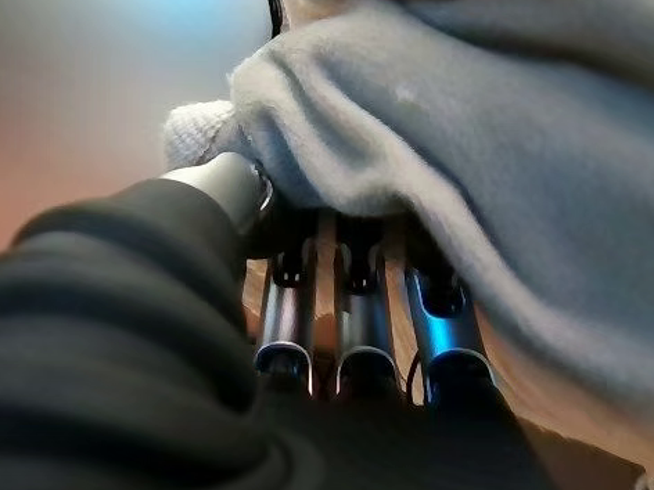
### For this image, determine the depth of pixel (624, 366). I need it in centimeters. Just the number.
9.0

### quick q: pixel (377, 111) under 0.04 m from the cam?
No

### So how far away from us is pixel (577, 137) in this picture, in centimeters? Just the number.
8.1

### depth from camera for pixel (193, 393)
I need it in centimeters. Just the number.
5.2

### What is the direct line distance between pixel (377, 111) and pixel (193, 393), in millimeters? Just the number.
66

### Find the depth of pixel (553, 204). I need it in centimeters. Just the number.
8.5

